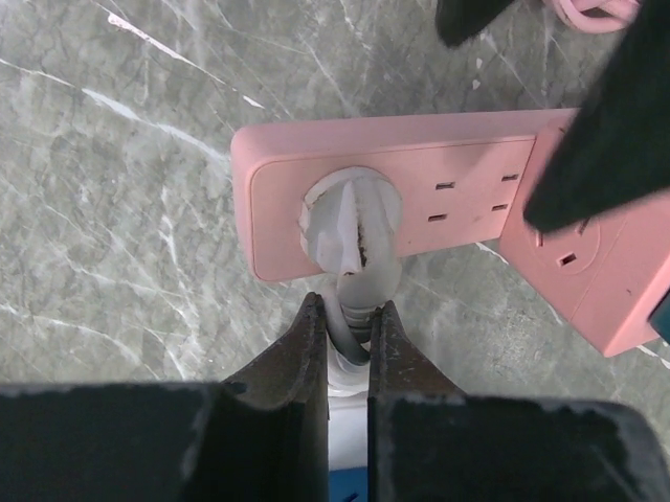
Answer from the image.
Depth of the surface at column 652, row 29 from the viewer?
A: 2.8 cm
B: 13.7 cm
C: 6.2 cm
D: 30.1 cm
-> C
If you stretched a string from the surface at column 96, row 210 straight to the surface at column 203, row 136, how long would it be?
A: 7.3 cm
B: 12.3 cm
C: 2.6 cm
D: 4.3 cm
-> A
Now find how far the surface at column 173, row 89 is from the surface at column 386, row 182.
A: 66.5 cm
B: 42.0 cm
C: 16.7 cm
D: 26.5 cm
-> C
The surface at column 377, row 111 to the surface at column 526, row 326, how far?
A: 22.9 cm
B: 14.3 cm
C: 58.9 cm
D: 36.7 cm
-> B
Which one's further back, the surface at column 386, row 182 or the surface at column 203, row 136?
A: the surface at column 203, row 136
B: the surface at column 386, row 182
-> A
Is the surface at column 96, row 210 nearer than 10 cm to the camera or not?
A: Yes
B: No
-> B
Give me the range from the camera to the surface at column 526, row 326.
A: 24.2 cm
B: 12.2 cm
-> A
